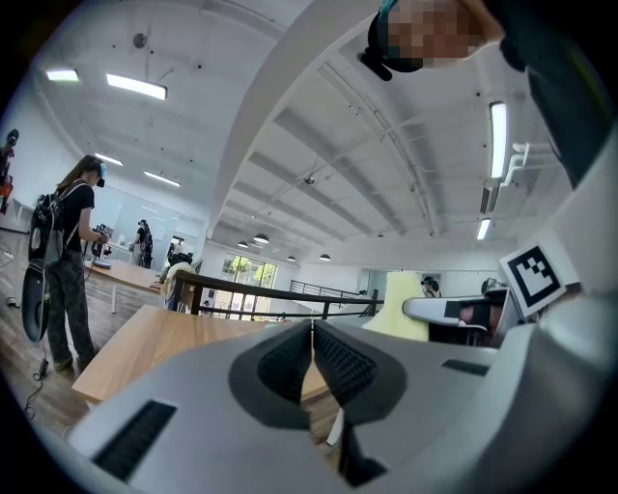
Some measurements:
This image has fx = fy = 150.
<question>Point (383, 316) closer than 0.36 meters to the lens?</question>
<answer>Yes</answer>
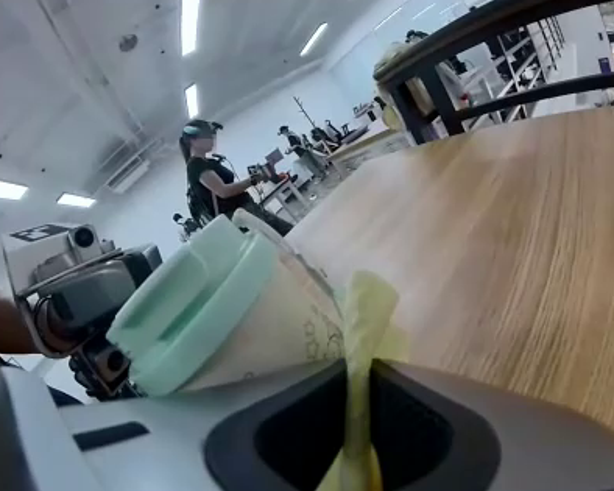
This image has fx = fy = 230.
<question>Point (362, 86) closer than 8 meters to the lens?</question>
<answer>Yes</answer>
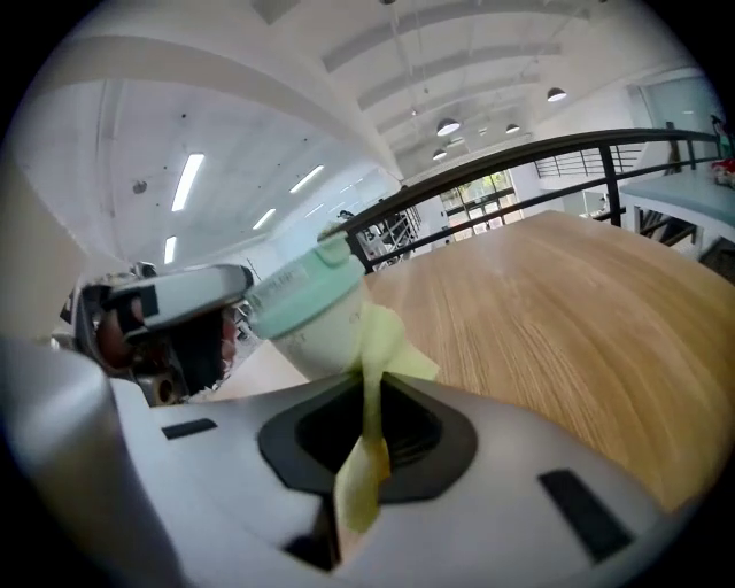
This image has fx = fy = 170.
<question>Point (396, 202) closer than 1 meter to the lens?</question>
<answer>Yes</answer>
